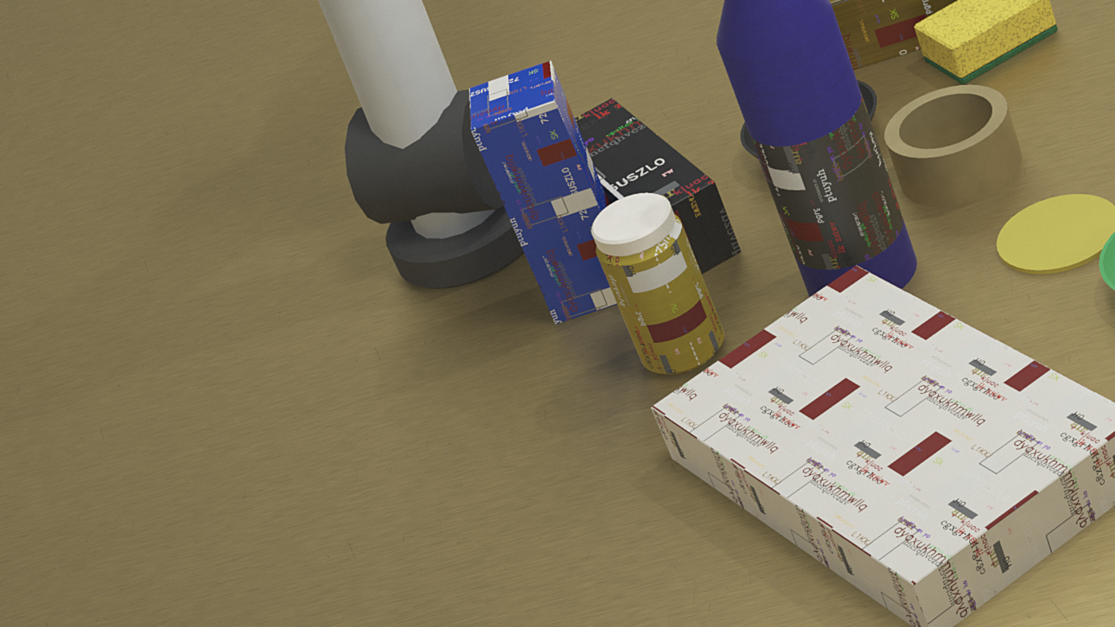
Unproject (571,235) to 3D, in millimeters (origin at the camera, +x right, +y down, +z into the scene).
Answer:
(11, -62, 2083)

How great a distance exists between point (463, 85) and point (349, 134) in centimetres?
32.7

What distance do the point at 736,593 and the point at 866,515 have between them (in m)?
0.12

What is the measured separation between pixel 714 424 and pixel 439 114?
0.45 metres

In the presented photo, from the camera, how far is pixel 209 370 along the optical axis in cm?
226.1

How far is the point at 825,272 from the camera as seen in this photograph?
6.523 ft

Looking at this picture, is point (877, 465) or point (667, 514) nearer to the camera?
point (877, 465)

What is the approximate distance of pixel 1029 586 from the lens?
5.546 ft

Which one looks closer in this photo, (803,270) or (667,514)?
(667,514)

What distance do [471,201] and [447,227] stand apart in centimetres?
4.9

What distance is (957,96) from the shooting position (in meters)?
2.11

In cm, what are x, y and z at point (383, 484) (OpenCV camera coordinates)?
(-13.5, 13.3, 203.3)

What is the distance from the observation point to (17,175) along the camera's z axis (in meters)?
2.71

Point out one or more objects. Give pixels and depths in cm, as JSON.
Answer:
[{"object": "coaster", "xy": [1057, 234], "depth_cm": 198.2}]

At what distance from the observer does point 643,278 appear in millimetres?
1957

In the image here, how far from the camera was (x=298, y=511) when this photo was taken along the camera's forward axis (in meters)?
2.04

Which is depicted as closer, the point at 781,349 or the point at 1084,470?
the point at 1084,470

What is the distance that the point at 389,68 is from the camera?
2.15 meters
